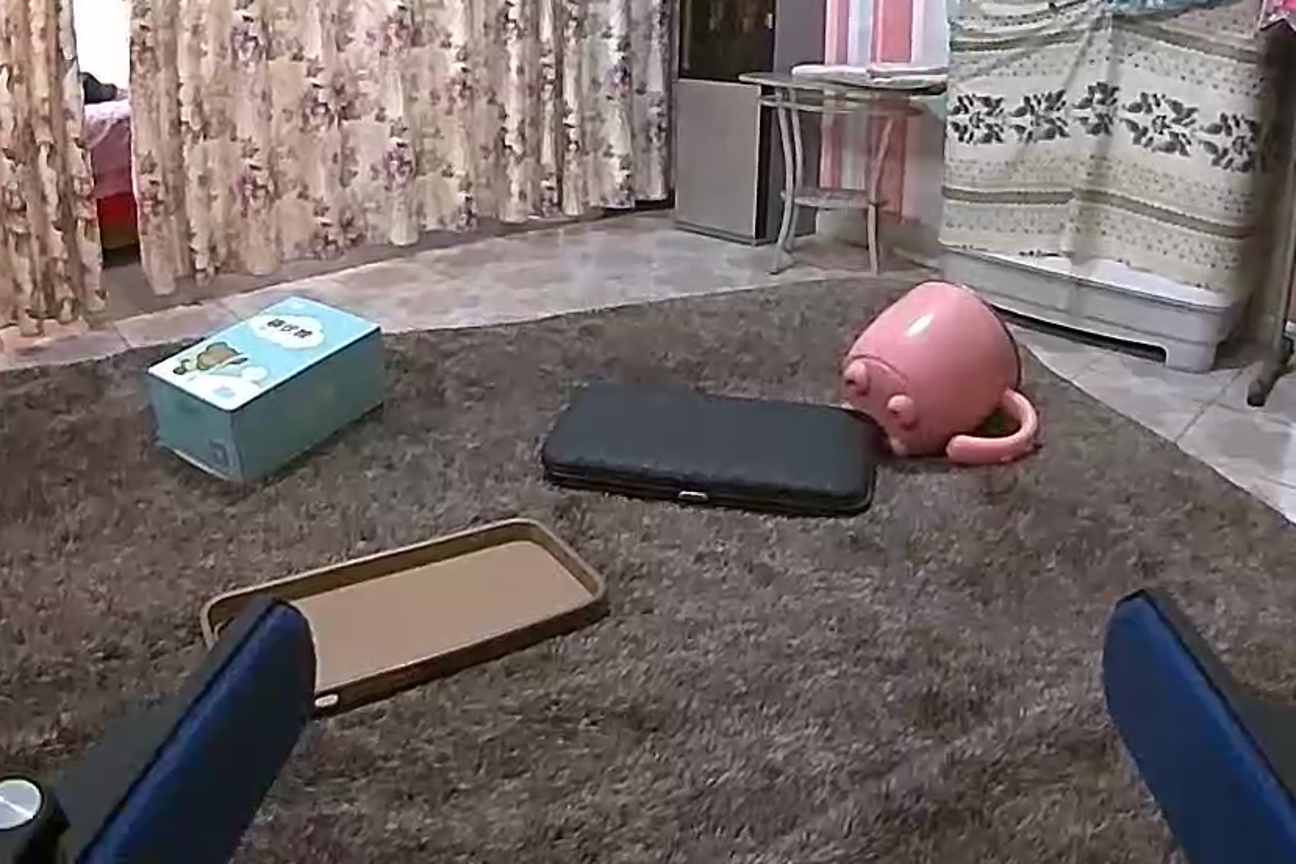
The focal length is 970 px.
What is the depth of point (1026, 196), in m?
2.167
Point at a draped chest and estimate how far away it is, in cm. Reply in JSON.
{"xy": [1095, 152], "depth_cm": 202.3}
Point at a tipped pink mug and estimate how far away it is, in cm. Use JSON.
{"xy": [930, 371], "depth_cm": 46.1}
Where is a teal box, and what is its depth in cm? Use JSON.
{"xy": [269, 386], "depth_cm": 42.6}
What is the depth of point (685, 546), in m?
0.398
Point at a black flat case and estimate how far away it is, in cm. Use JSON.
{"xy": [712, 449], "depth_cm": 45.2}
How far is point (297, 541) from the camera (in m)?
0.385
